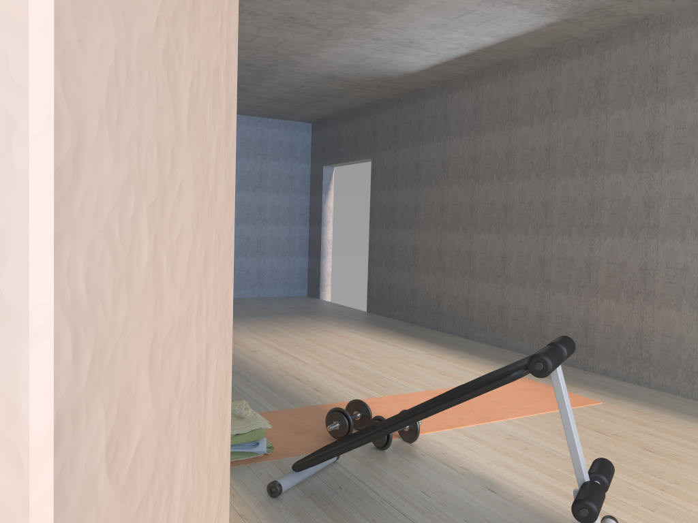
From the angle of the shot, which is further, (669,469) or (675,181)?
(675,181)

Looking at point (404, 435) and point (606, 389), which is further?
point (606, 389)

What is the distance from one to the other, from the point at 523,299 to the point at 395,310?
219cm

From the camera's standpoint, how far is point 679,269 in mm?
4321

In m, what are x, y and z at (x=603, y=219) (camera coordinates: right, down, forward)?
(2.05, -0.34, 4.88)

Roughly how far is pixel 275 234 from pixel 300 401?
576cm

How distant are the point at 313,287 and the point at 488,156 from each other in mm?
4310

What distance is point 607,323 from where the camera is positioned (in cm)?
485

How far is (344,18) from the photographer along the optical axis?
15.4 feet

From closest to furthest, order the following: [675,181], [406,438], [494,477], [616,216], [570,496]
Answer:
[570,496]
[494,477]
[406,438]
[675,181]
[616,216]

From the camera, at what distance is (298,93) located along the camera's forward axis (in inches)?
294

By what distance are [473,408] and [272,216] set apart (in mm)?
6117

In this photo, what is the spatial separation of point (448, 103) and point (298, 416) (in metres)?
4.24

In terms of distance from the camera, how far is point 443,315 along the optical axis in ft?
22.0

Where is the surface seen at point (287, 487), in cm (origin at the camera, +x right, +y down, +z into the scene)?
(-26, 97, 257)

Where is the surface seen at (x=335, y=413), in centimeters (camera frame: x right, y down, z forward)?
(-7, 80, 320)

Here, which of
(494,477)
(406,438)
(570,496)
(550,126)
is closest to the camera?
(570,496)

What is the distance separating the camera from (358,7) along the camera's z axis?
4.46 m

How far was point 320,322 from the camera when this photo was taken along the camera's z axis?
715 cm

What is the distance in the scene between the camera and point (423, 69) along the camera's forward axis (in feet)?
20.2

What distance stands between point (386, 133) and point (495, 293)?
2.78 m

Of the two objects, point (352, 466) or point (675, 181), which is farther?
point (675, 181)

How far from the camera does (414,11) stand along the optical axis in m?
4.51
